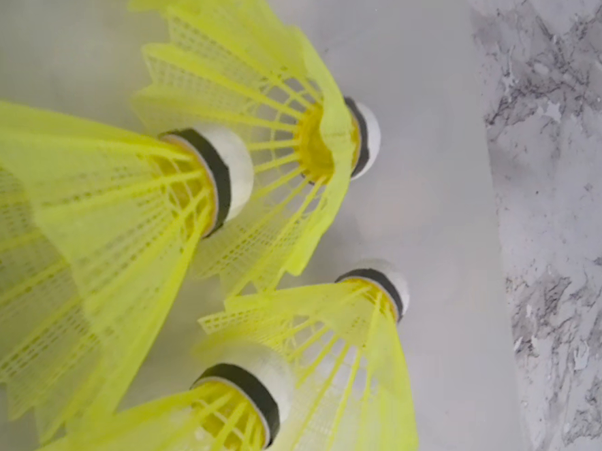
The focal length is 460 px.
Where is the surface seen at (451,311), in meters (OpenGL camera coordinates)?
(0.052, -0.029, -0.164)

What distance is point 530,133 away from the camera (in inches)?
11.51

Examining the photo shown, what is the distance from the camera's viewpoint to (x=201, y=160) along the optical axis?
0.342 ft

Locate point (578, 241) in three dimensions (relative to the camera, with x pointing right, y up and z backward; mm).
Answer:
(183, -13, -330)

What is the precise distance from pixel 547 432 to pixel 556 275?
9.2cm

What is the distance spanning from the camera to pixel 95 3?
0.127m

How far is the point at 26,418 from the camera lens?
4.07 inches

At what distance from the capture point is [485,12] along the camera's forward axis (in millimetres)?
267

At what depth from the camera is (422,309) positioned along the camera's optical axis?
0.574 ft

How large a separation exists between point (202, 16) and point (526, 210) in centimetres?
22.3

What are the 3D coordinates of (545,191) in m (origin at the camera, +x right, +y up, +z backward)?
(0.146, 0.016, -0.302)

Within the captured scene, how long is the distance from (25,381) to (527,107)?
290 millimetres

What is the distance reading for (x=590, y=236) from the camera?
34.3 cm

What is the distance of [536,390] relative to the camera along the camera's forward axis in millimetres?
282

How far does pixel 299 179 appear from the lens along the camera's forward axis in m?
0.140

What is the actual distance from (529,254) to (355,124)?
0.188m
